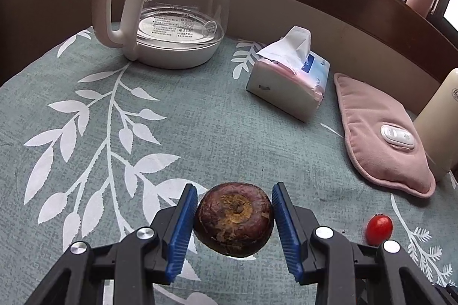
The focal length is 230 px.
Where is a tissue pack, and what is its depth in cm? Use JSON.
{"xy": [298, 93], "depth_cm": 26.5}
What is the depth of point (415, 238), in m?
0.186
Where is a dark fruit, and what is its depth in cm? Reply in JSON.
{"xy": [233, 222], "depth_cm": 9.7}
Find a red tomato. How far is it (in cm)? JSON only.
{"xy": [379, 229], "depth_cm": 16.9}
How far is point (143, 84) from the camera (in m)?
0.244
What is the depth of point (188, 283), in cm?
12.3
